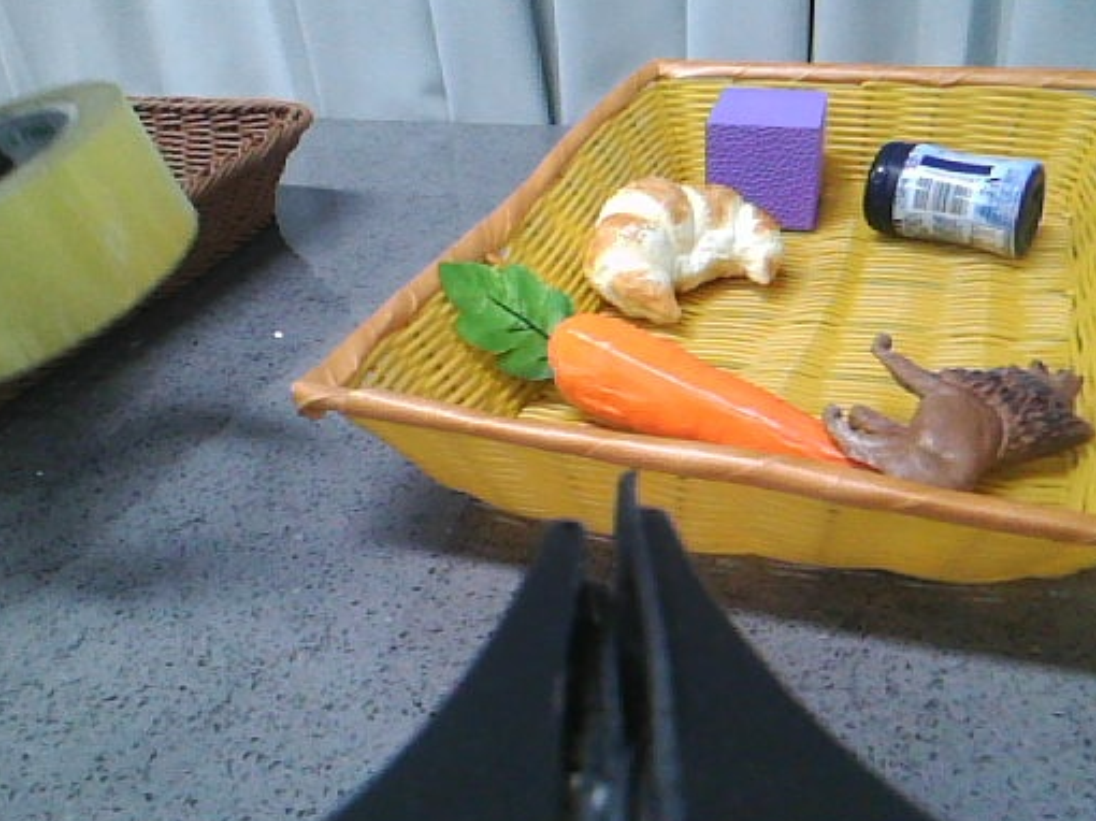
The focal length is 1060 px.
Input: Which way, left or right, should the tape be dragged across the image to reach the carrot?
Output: right
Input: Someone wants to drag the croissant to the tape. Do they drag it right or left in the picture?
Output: left
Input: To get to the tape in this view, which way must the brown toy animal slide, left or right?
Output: left
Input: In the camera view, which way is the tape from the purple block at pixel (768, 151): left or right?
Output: left
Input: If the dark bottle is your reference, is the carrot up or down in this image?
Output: down
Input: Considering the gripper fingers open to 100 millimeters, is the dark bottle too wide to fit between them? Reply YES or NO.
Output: NO
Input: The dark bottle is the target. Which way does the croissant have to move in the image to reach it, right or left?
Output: right
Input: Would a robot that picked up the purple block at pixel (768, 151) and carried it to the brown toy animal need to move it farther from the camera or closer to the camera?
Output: closer
